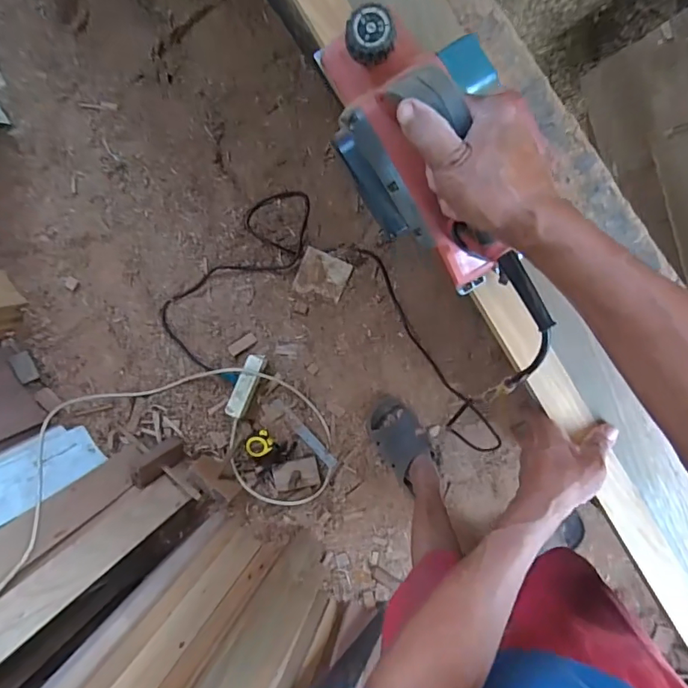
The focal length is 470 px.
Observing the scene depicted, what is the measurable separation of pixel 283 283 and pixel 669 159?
805 millimetres

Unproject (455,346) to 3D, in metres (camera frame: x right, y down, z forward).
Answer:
(0.270, 0.007, 1.146)

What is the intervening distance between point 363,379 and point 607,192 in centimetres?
76.5

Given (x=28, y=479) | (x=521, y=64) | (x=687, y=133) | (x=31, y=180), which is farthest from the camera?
(x=31, y=180)

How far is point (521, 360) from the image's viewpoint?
50.2 cm

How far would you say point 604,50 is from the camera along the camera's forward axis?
0.81 metres

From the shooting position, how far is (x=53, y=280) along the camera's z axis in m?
1.23

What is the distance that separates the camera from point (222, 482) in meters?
1.19

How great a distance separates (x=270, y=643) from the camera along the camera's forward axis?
3.219 feet

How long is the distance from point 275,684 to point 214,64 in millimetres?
1412

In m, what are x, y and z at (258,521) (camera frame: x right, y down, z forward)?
(-0.226, 0.468, 1.246)

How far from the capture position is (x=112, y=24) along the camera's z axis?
1.18 meters

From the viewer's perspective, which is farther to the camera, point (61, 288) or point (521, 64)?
point (61, 288)

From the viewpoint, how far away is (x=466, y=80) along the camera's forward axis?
40.3cm

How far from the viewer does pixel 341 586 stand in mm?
1244

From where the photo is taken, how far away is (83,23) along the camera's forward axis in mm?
1189

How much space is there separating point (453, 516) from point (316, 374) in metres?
0.51

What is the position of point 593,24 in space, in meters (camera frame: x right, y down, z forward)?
(0.418, -0.536, 0.794)

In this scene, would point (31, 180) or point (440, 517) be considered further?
point (31, 180)

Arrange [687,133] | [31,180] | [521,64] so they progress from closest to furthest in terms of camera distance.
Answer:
[521,64]
[687,133]
[31,180]

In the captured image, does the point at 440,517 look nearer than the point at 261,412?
Yes

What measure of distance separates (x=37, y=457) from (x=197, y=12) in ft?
3.73

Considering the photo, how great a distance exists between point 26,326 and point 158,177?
53.1 centimetres
